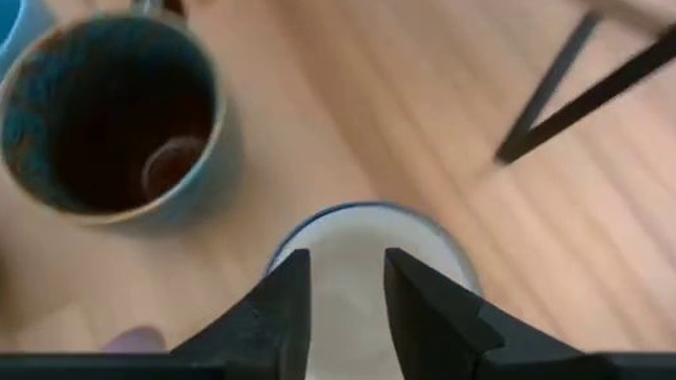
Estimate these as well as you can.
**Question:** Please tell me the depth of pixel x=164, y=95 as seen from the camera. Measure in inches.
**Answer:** I'd say 9.2 in.

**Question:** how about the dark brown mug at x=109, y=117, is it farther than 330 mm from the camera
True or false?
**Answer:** False

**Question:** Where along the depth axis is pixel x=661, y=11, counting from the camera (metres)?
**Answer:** Maybe 0.327 m.

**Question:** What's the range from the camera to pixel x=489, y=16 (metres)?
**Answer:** Roughly 0.321 m from the viewpoint.

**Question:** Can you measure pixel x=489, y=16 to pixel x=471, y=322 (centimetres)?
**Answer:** approx 30.8 cm

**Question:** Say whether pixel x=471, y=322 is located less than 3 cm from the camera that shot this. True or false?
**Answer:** False

